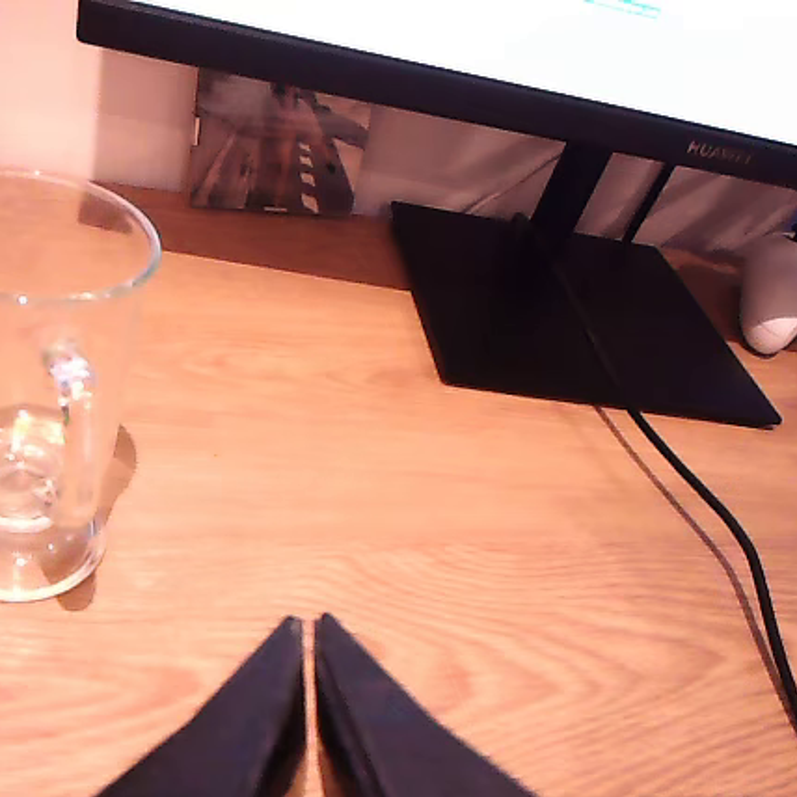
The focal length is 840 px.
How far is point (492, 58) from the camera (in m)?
0.345
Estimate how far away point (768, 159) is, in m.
0.375
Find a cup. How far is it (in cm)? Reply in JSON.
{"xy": [27, 382], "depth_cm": 19.8}
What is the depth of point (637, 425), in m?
0.415
